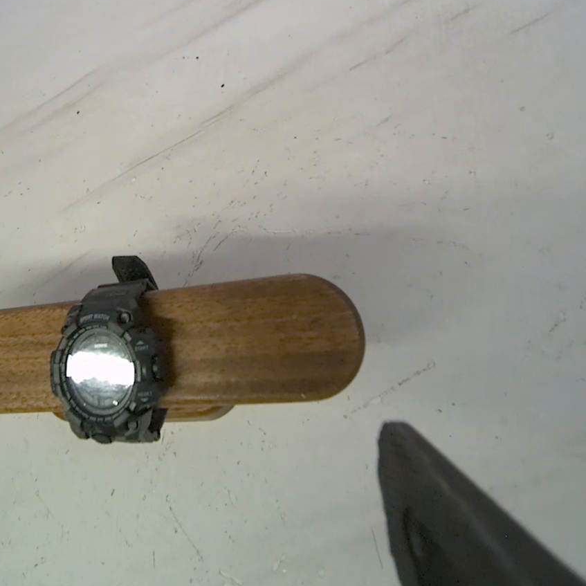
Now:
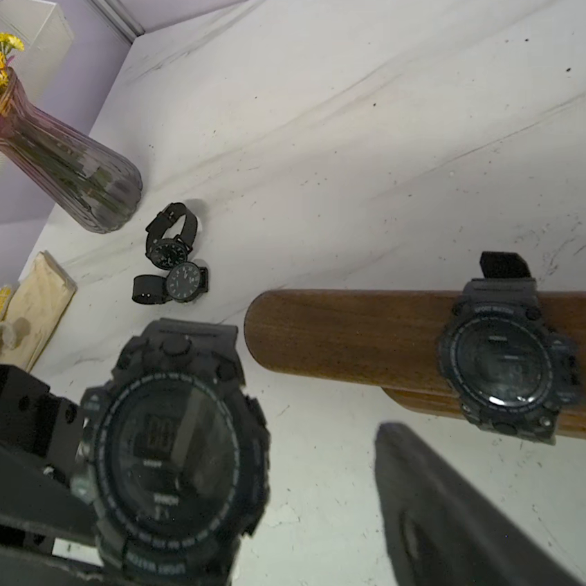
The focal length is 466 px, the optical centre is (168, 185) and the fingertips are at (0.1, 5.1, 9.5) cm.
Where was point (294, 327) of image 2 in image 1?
out of view
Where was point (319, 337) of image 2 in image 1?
out of view
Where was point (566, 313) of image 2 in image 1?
[162, 311]
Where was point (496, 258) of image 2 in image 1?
[123, 262]
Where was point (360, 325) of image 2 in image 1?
out of view
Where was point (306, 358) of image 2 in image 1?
out of view
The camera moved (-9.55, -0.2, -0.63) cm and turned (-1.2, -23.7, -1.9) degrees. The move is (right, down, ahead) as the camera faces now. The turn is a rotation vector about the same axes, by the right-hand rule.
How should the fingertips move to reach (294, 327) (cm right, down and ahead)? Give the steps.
In image 1: out of view, so can't triangulate
Depth by eye ≈ 29.1 cm
Right of the camera ≈ 7.9 cm
Down from the camera ≈ 8.3 cm
From the fingertips = (right, down, depth) − fingertips = (7.9, 8.3, 29.1) − (0.1, 5.1, 9.5) = (7.8, 3.2, 19.6) cm
If I closed now, would that point be between the fingertips? no
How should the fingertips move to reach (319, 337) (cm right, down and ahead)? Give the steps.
In image 1: out of view, so can't triangulate
Depth by eye ≈ 27.8 cm
Right of the camera ≈ 9.0 cm
Down from the camera ≈ 8.5 cm
From the fingertips = (right, down, depth) − fingertips = (9.0, 8.5, 27.8) − (0.1, 5.1, 9.5) = (8.9, 3.4, 18.3) cm
If I closed now, would that point be between the fingertips? no
